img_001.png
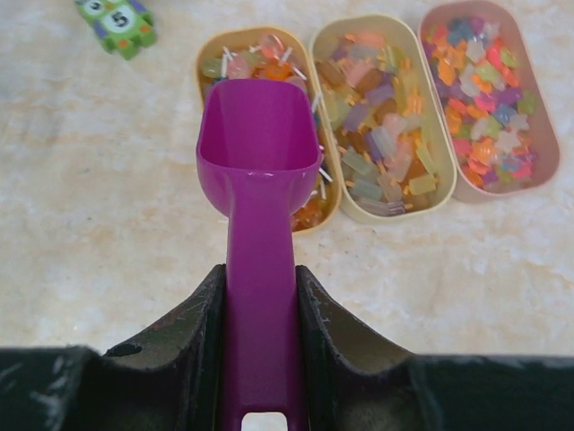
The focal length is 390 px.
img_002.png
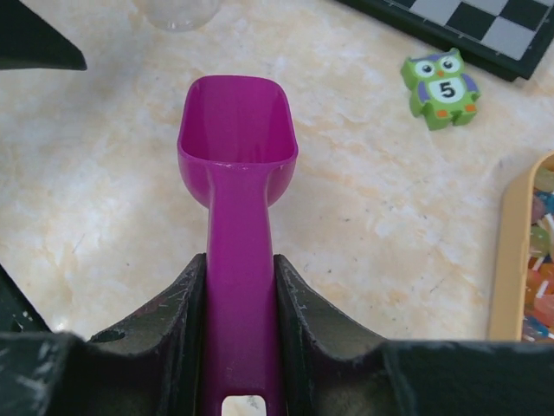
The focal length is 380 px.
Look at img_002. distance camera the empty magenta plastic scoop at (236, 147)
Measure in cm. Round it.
About 22cm.

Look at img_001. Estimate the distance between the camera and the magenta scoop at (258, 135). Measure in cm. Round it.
Roughly 22cm.

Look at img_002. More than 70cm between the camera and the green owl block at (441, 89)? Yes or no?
No.

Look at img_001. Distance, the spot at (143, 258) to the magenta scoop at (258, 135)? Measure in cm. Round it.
Just about 18cm.

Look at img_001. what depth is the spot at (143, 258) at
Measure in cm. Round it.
I'd say 34cm.

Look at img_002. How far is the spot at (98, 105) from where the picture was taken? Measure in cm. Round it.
Its depth is about 35cm.

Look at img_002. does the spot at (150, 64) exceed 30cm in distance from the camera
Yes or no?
Yes.

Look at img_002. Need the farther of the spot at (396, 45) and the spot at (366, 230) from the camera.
The spot at (396, 45), it's more distant.

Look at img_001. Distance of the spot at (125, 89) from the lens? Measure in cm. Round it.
That's 37cm.

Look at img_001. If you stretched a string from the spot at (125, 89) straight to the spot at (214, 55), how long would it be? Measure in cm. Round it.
About 9cm.

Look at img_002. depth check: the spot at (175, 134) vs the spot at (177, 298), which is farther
The spot at (175, 134) is deeper.

